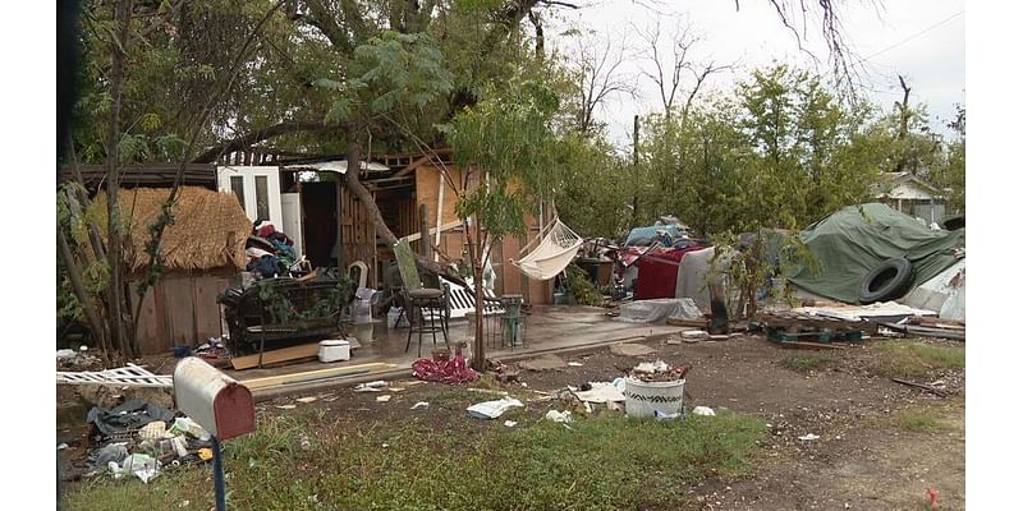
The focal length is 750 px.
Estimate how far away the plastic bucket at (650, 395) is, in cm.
466.4
